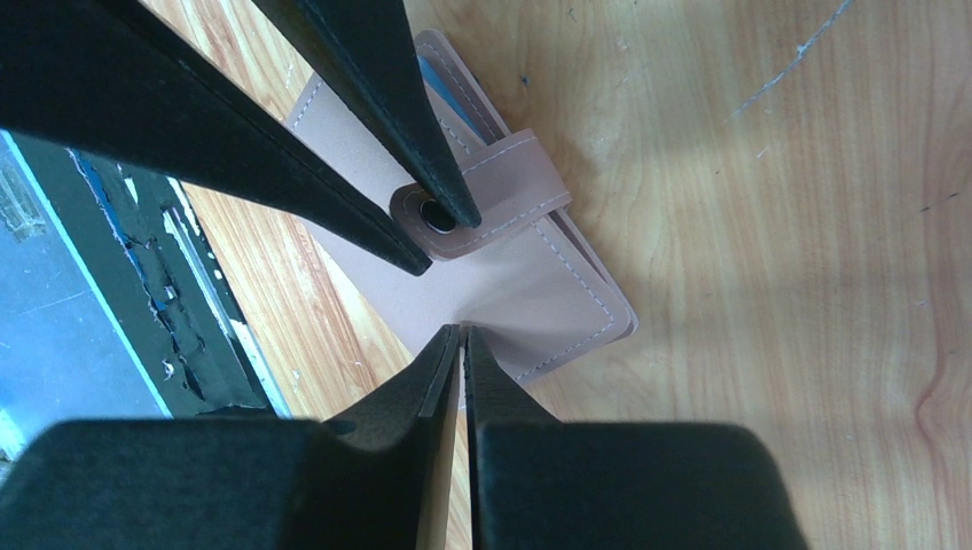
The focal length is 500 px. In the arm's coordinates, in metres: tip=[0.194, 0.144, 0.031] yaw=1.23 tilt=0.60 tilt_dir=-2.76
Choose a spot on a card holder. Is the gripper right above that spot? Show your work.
Card holder: at (517, 281)
Spot straight below the gripper: (490, 306)
Offset right in the picture ~ 0.017 m
Offset up in the picture ~ 0.022 m
Picture right, in the arm's axes = (cos(yaw), sin(yaw)) = (cos(1.23), sin(1.23)) = (0.334, 0.942)
Picture up, in the arm's axes = (-sin(yaw), cos(yaw)) = (-0.942, 0.334)
Move = offset right * picture right + offset up * picture up = 0.017 * (0.334, 0.942) + 0.022 * (-0.942, 0.334) = (-0.015, 0.023) m
Target = tip + move = (0.194, 0.144) + (-0.015, 0.023) = (0.179, 0.167) m
Length of the move = sqrt((-0.015)**2 + 0.023**2) = 0.027 m
Lined up (within 0.02 m)? 0.027 >= 0.02, so no
